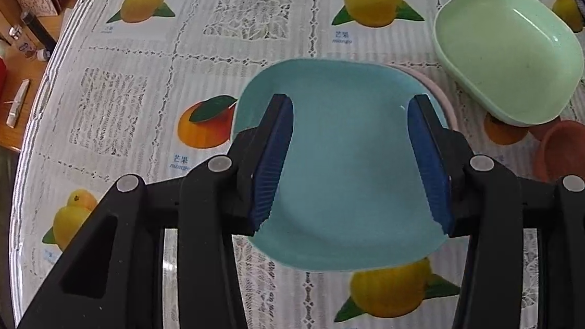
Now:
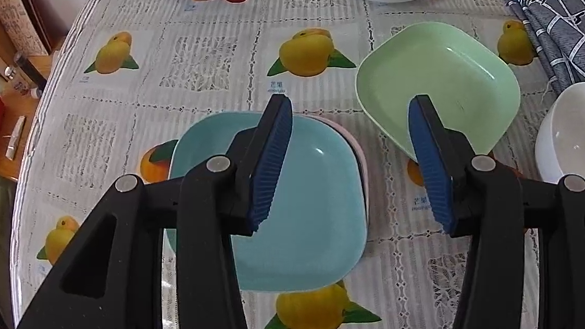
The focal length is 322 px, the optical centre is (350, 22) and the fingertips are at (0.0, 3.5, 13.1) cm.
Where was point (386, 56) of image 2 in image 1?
[457, 10]
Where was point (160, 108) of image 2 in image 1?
[203, 59]
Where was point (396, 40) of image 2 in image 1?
out of view
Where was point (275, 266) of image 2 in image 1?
[352, 240]
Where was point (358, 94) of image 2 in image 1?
[437, 45]
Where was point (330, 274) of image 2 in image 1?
[411, 247]
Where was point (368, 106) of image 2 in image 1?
[444, 59]
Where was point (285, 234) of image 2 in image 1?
[363, 202]
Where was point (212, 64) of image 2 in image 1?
[266, 11]
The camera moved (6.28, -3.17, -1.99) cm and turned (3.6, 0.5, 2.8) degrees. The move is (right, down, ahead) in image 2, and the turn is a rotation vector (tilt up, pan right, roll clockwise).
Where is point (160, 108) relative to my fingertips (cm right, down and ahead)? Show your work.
In image 1: (203, 59)
Lens distortion: too large to triangulate
Estimated depth ~ 27.3 cm
Right of the camera ~ -19.0 cm
Down from the camera ~ 8.7 cm
From the fingertips = (right, down, depth) - fingertips = (-19.0, 8.7, 27.3) - (0.0, 3.5, 13.1) = (-19.0, 5.2, 14.2) cm
Would closing now pinch that exact spot? no
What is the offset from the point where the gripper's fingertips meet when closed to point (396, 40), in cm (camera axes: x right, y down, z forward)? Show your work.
In image 1: out of view, so can't triangulate
Estimated depth ~ 31.7 cm
Right of the camera = (x - centre x) * depth / focal length = (396 - 350) * 31.7 / 322 = 4.5 cm
Down from the camera = (y - centre y) * depth / focal length = (40 - 22) * 31.7 / 322 = 1.8 cm
From the fingertips = (right, down, depth) - fingertips = (4.5, 1.8, 31.7) - (0.0, 3.5, 13.1) = (4.5, -1.7, 18.6) cm
Would closing now pinch that exact spot? no
